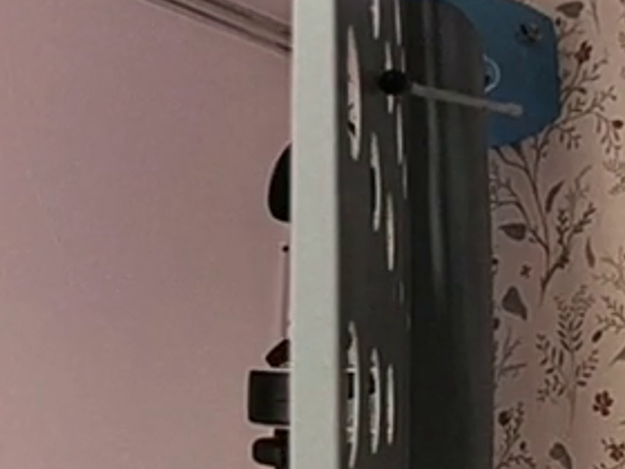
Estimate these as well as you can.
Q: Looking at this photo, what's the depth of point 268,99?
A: Approx. 102.5 cm.
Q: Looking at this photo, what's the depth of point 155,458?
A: Approx. 77.7 cm.
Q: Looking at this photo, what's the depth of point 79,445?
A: Approx. 73.8 cm.
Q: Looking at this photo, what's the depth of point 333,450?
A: Approx. 7.3 cm.
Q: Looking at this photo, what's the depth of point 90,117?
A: Approx. 86.7 cm.
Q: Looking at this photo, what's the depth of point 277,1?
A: Approx. 100.2 cm.
